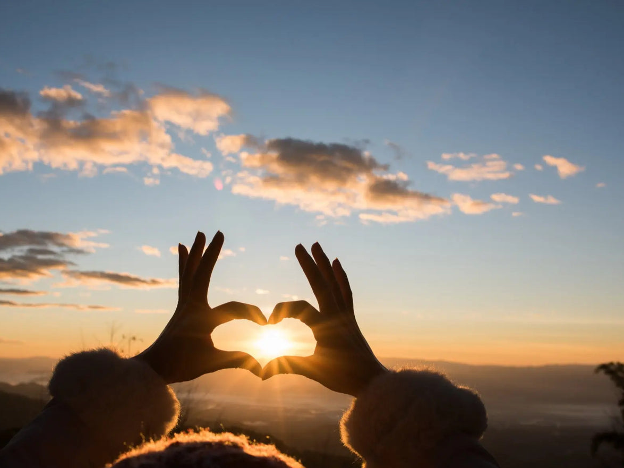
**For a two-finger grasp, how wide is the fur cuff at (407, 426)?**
5.5 inches.

